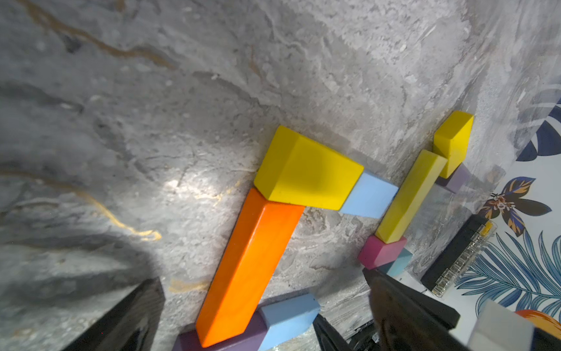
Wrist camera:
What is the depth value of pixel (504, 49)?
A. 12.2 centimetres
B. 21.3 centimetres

B. 21.3 centimetres

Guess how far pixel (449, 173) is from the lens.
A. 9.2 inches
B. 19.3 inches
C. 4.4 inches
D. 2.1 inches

A. 9.2 inches

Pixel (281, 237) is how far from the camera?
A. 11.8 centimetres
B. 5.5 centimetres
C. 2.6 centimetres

A. 11.8 centimetres

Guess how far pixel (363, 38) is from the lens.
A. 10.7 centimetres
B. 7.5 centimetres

A. 10.7 centimetres

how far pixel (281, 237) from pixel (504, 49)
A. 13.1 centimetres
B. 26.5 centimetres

B. 26.5 centimetres

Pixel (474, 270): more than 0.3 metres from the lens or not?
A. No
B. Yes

B. Yes

